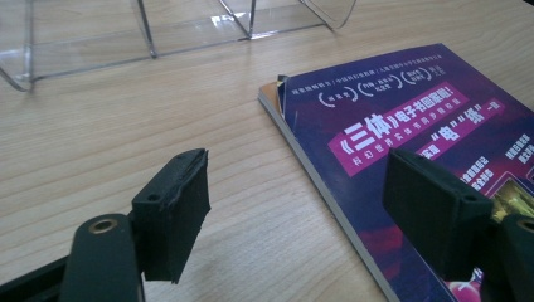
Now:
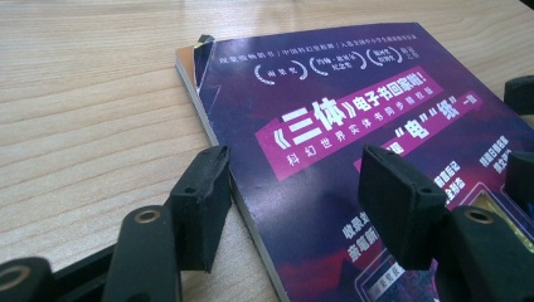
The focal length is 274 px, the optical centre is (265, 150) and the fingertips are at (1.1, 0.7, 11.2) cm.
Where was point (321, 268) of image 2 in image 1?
[389, 234]
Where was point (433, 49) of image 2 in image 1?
[457, 65]
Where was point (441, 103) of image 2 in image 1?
[468, 111]
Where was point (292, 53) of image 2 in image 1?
[344, 81]
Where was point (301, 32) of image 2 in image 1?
[348, 63]
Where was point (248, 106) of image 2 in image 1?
[319, 124]
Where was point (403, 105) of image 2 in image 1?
[436, 114]
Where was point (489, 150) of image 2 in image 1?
[513, 146]
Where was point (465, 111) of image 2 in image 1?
[489, 116]
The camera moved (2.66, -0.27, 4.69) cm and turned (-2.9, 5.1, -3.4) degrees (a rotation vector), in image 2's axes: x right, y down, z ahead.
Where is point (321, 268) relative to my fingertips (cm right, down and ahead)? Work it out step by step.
Match in image 1: (389, 234)
Lens distortion: small
With the camera's turn undone = (389, 234) rotated by (2.9, -5.1, 3.4) degrees = (355, 223)
Shift in y = 223 − 268 = -45 px
Pixels from centre = 223 − 150 = 73 px
Depth = (focal length × move down − pixels from centre × move ahead) ÷ shift = (274 × (-0.27) − 73 × 4.69) ÷ (-45) = (-73.98 − 342.37) ÷ (-45) = -416.35 ÷ (-45) = 9.3 cm
Right of the camera = (x − centre x) × depth ÷ focal length = (321 − 265) × 9.3 ÷ 274 = 1.9 cm
Down from the camera = (y − centre y) × depth ÷ focal length = (268 − 150) × 9.3 ÷ 274 = 4.0 cm
From the fingertips = (right, down, depth) − fingertips = (1.9, 4.0, 9.3) − (1.1, 0.7, 11.2) = (0.8, 3.3, -1.9) cm
Between the fingers? no
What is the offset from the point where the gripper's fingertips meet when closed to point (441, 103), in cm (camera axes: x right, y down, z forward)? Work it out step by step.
Match in image 1: (468, 111)
Lens distortion: small
With the camera's turn undone = (468, 111) rotated by (2.9, -5.1, 3.4) degrees = (436, 110)
Shift in y = 110 − 103 = 7 px, too small to triangulate
Depth ≈ 15.8 cm
Right of the camera ≈ 10.3 cm
Down from the camera ≈ -2.7 cm
From the fingertips = (right, down, depth) − fingertips = (10.3, -2.7, 15.8) − (1.1, 0.7, 11.2) = (9.2, -3.4, 4.6) cm
Between the fingers? no
